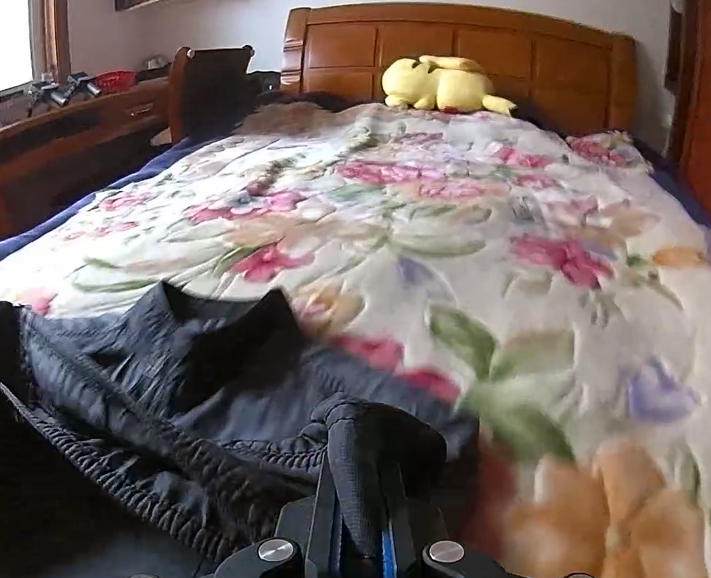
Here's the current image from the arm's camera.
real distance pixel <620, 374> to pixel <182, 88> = 133.8 centimeters.
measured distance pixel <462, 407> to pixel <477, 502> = 9.9 centimeters.
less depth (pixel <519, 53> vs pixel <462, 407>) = Pixel <462, 407>.
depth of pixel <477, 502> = 26.6 centimeters.
